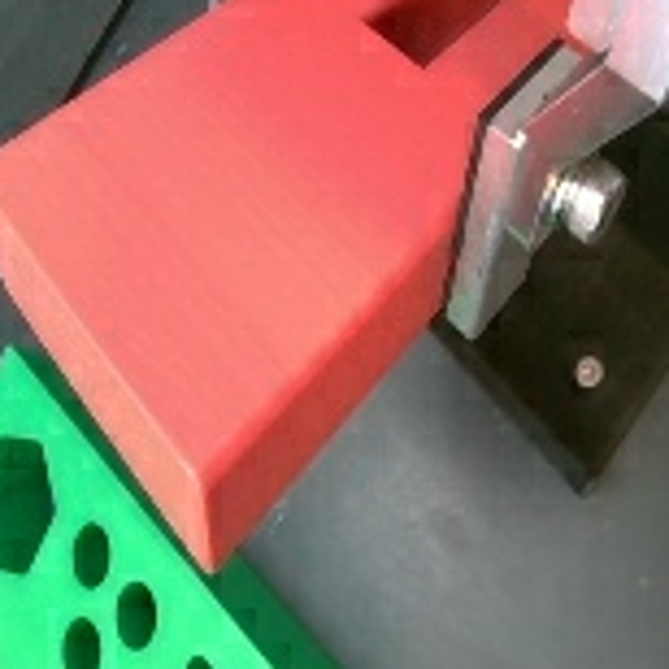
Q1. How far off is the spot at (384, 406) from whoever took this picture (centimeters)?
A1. 32.5

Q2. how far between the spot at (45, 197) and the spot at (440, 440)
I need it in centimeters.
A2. 22.9

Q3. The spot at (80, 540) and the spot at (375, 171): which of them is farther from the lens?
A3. spot at (80, 540)

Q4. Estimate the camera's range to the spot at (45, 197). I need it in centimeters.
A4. 11.5

